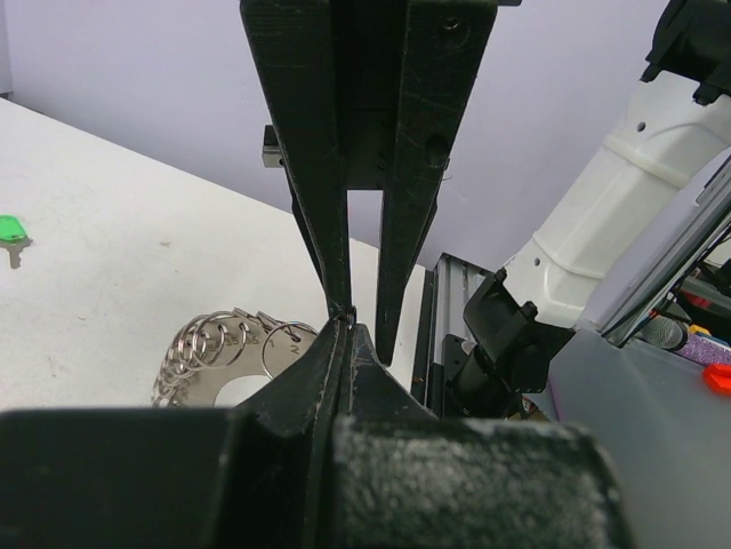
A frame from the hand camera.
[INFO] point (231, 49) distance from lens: 0.619m.
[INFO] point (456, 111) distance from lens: 0.128m.
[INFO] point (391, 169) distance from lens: 0.138m.
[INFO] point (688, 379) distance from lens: 0.688m.
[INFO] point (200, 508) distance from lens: 0.030m.
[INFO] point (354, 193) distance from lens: 0.697m.
